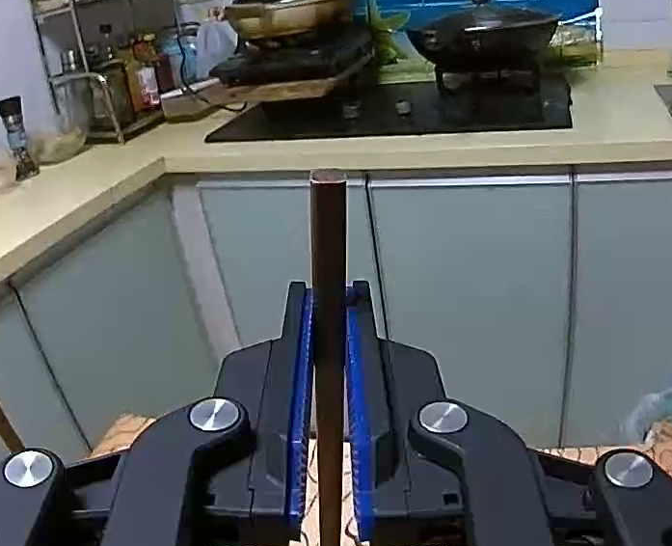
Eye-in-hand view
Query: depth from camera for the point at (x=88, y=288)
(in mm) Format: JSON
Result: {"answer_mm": 1013}
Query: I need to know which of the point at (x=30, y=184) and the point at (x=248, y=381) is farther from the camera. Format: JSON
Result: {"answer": "point at (x=30, y=184)"}
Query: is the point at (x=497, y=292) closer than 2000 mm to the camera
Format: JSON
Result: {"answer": true}
